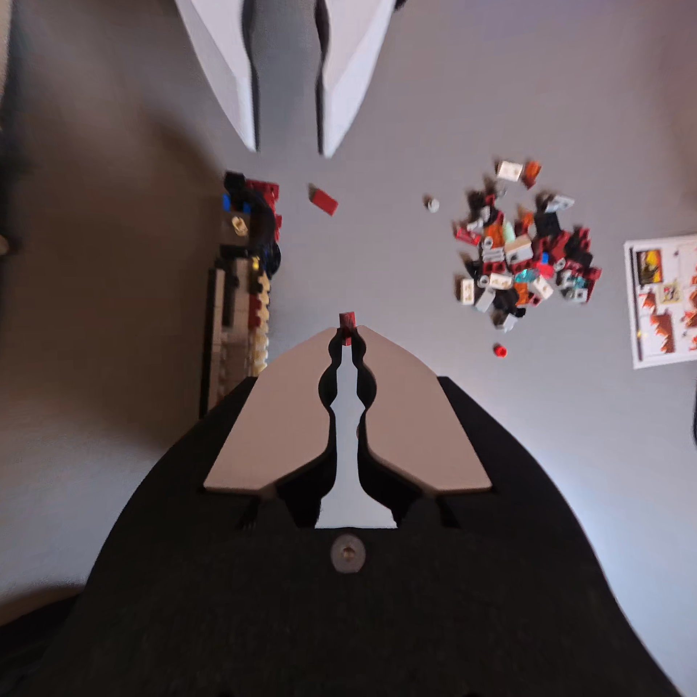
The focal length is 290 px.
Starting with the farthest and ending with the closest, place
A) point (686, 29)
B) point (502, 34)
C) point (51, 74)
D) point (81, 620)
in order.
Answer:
point (686, 29) → point (502, 34) → point (51, 74) → point (81, 620)

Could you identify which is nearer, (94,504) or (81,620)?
(81,620)

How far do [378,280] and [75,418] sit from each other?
20.6cm

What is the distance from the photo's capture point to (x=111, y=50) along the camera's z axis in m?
0.174

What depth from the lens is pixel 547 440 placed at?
22.1cm

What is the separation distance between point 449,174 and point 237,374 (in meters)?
0.196

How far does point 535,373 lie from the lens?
219 mm

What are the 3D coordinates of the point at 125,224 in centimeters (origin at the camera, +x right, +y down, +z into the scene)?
(-13.6, -7.5, 17.7)

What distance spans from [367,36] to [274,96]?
11.8 centimetres

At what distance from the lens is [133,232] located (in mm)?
178

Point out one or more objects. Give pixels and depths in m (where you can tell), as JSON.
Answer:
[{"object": "small dark red brick", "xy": [347, 326]}, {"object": "instruction sheet", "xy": [664, 298], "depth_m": 0.233}]

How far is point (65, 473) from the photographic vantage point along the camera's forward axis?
0.175m

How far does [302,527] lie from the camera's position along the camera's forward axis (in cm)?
19.5

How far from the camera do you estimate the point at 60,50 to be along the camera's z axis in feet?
0.559

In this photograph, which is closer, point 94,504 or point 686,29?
point 94,504

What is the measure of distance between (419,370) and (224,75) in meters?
0.121

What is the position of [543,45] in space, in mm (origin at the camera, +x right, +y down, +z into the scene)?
(142, -221, 214)

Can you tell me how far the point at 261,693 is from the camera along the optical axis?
0.120ft
